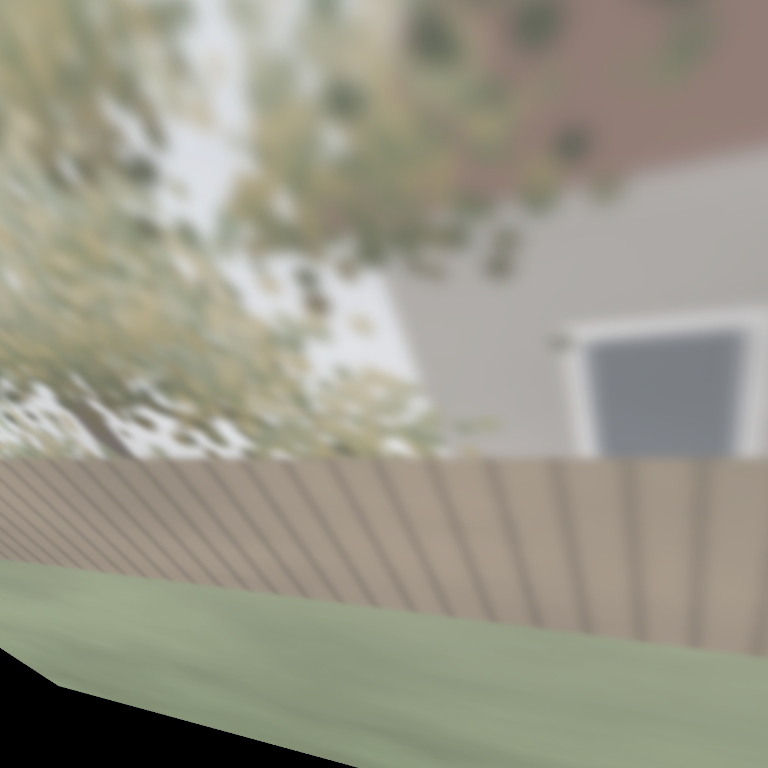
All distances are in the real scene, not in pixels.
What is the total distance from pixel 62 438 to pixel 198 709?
1828 millimetres

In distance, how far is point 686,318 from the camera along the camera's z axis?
51.1cm

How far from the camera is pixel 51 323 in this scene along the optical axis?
80.1cm

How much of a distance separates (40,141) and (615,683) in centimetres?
127.5

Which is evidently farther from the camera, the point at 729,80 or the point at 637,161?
the point at 637,161

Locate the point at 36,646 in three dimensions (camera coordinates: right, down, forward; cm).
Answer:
(-156.8, 118.4, 240.9)

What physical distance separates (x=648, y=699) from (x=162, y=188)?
122.1 centimetres

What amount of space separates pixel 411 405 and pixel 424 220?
0.26 m

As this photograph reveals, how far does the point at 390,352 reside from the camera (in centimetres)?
64.6

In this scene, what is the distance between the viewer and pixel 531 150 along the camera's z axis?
45.2 centimetres

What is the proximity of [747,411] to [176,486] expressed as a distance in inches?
36.41

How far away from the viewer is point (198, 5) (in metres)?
0.45

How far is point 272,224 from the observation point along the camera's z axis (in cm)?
57.4

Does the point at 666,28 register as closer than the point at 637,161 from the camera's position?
Yes

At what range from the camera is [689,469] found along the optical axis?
24.91 inches

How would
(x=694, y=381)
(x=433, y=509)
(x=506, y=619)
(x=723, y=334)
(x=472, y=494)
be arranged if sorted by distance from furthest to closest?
(x=506, y=619) → (x=433, y=509) → (x=472, y=494) → (x=694, y=381) → (x=723, y=334)

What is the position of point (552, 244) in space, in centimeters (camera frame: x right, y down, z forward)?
(15.8, -13.1, 50.0)

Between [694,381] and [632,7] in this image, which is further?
[694,381]

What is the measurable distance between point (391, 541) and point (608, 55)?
764mm

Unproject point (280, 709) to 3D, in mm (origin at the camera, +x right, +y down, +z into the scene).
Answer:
(-370, 1163, 1908)

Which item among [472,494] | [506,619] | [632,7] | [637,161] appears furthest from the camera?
[506,619]

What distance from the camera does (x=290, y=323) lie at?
0.66 meters

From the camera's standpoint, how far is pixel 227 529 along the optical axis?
1.09 meters
